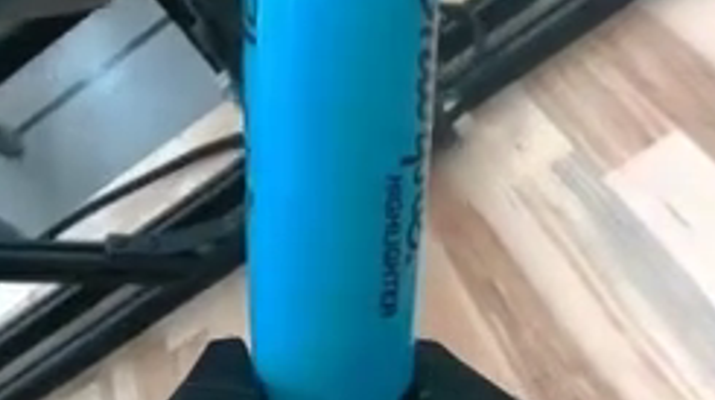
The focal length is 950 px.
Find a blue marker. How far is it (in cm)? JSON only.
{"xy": [319, 208], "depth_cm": 8.4}
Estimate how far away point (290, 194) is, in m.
0.084
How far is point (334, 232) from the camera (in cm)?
8.4
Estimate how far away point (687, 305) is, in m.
0.408
